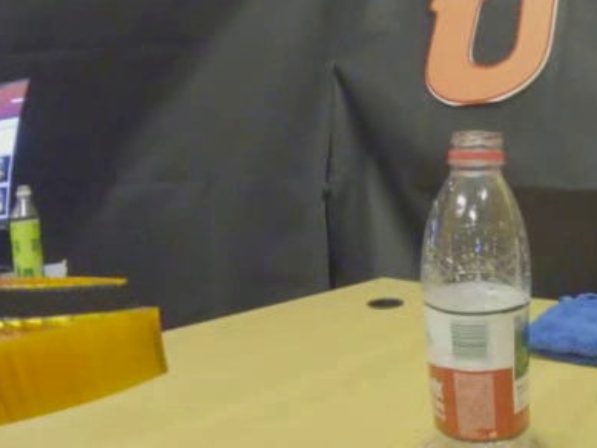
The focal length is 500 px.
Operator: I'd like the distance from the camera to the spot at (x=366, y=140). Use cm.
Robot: Looks like 98.1 centimeters.
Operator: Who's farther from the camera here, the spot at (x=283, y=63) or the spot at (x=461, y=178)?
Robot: The more distant is the spot at (x=283, y=63).
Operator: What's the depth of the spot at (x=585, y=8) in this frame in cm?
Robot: Roughly 58.2 centimeters.
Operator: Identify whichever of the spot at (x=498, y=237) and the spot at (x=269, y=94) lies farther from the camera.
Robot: The more distant is the spot at (x=269, y=94).
